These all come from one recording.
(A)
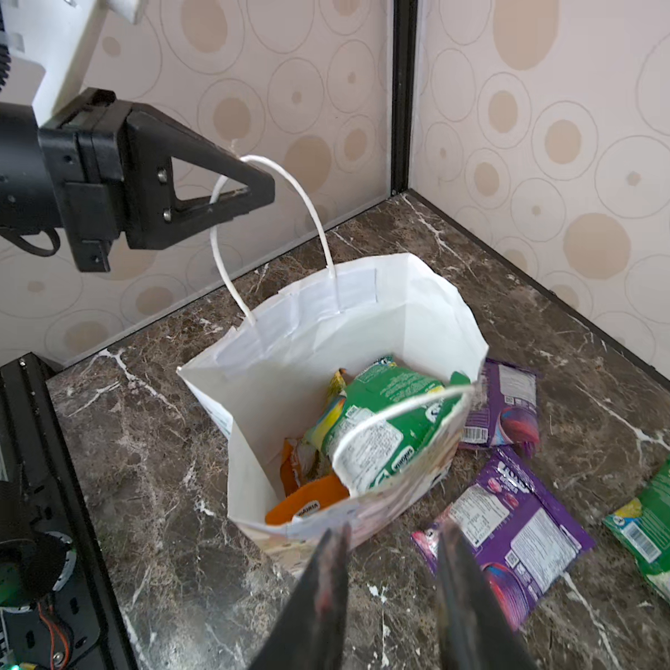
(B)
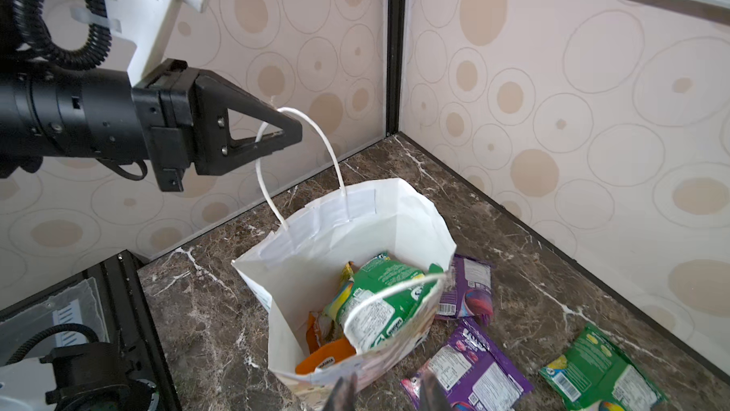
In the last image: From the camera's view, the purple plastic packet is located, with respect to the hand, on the right.
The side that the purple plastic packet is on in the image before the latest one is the right.
